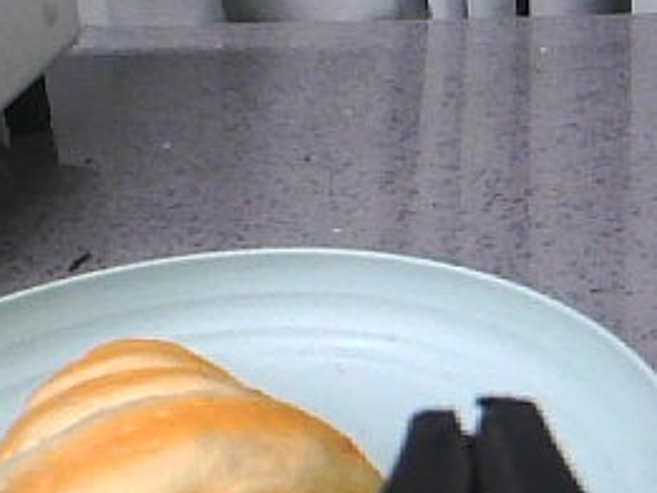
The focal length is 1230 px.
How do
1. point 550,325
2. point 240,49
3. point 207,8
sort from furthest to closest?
point 207,8
point 240,49
point 550,325

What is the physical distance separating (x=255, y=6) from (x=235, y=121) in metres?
0.207

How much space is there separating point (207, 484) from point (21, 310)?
0.118m

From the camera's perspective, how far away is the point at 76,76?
1.956 feet

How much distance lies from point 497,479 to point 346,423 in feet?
0.681

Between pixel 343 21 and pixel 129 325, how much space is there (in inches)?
13.85

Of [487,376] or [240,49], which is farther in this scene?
[240,49]

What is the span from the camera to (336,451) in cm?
24.5

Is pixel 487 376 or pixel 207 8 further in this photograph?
pixel 207 8

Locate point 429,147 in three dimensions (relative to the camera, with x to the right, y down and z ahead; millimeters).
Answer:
(39, -39, 482)

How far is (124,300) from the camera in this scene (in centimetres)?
34.2

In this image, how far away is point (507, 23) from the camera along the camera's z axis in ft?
2.092

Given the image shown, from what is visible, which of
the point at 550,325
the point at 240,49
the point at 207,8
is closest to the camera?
the point at 550,325

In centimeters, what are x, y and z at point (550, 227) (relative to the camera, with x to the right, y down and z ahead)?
(7.3, -0.6, 40.4)

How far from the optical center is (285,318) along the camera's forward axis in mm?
340

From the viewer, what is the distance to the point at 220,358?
1.093 ft

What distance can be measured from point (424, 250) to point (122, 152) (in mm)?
157

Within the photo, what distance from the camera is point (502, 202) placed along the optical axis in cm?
42.5

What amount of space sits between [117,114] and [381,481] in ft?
1.072

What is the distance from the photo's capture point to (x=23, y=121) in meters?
0.520

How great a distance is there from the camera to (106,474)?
0.741 feet

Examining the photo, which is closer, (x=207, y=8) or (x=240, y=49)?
(x=240, y=49)

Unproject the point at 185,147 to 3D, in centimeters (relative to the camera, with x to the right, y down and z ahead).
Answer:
(-5.7, -4.0, 50.2)
